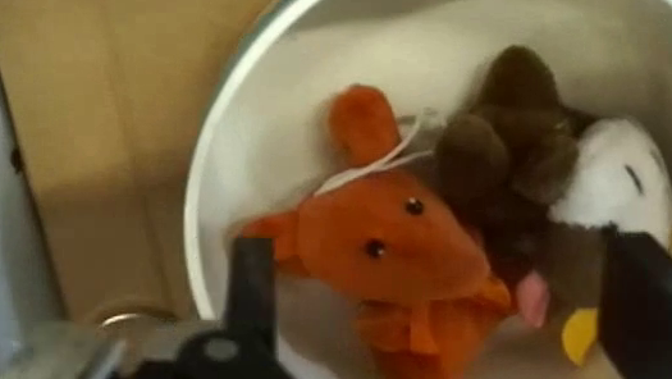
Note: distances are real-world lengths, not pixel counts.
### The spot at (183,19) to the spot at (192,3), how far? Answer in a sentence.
The 3D distance between the spot at (183,19) and the spot at (192,3) comes to 5 millimetres.

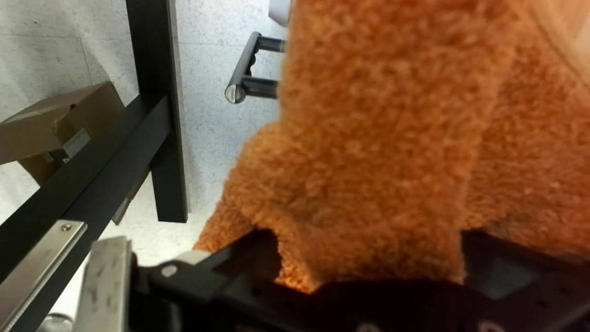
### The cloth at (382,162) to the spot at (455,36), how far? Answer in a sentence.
The 3D distance between the cloth at (382,162) and the spot at (455,36) comes to 37 millimetres.

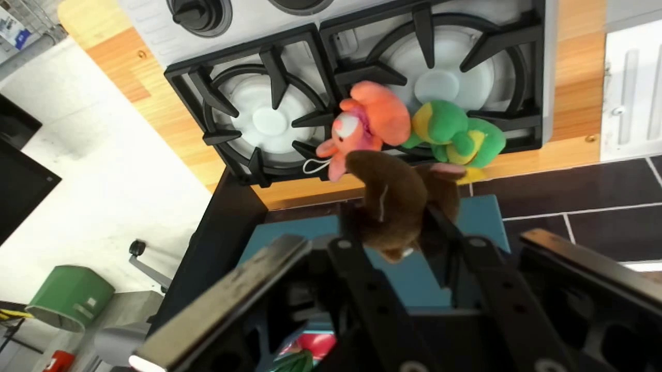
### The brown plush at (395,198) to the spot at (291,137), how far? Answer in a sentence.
The 3D distance between the brown plush at (395,198) and the spot at (291,137) comes to 188 millimetres.

